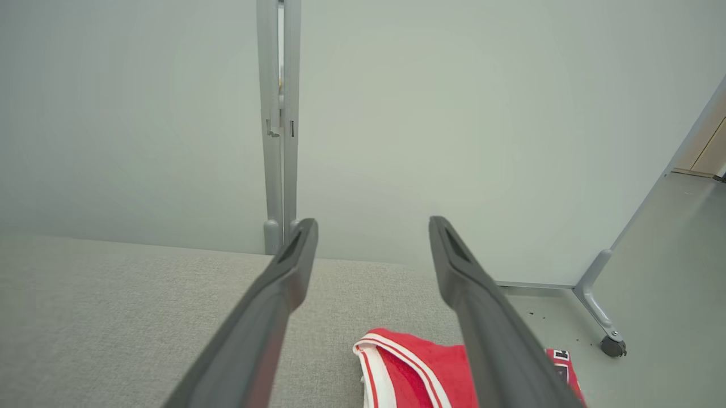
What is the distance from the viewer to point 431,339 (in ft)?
1.126

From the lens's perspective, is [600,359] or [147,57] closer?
[147,57]

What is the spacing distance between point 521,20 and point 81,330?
29.11 inches

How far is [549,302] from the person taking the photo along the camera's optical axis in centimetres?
98.6

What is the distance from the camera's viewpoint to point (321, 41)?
45.7cm

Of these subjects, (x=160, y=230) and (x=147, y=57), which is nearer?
(x=147, y=57)

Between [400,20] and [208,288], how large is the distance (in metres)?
0.490

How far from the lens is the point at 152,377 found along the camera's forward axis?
254 millimetres

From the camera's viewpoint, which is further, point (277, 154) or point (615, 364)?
point (615, 364)

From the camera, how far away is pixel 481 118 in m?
0.537

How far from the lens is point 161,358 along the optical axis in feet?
0.885

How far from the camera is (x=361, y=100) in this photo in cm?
50.9

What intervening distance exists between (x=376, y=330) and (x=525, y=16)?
0.544 m

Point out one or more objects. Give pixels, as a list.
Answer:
- garment (414, 369)

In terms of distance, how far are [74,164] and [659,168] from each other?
50.63 inches

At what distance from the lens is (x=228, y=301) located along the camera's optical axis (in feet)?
1.118

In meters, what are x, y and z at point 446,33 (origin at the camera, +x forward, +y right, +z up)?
(0.459, 0.141, 0.283)

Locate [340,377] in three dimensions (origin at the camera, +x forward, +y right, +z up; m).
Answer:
(0.286, -0.023, -0.181)
